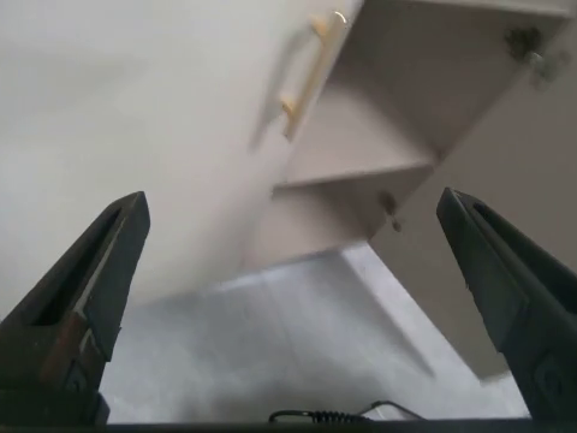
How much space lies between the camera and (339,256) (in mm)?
1057

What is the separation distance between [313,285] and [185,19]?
777 mm

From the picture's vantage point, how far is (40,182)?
355 mm

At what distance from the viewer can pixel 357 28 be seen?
88.0 centimetres

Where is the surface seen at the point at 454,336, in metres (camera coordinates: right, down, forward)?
(0.361, 0.260, 0.865)

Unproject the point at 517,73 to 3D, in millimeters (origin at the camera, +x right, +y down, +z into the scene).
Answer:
(356, -222, 628)

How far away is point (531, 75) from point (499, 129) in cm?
9.2

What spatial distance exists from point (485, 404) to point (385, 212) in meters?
0.54

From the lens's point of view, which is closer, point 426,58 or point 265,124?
point 265,124

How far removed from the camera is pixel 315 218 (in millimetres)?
967

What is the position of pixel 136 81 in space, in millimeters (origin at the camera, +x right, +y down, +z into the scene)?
(-124, -110, 311)

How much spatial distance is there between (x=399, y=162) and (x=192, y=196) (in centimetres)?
41.6

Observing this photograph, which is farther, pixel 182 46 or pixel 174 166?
pixel 174 166

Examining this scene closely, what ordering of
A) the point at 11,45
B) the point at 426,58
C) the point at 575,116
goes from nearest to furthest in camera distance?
the point at 11,45 → the point at 575,116 → the point at 426,58

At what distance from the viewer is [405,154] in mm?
759

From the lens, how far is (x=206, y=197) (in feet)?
1.66

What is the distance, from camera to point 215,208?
1.772 ft

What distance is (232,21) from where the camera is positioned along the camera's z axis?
305 millimetres

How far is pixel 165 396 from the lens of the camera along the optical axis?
742 mm

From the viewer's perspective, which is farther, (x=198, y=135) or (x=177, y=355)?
(x=177, y=355)

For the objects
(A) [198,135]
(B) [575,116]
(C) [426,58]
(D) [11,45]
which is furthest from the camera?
(C) [426,58]

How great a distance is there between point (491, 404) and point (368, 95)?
803 millimetres

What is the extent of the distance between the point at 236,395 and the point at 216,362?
0.08m
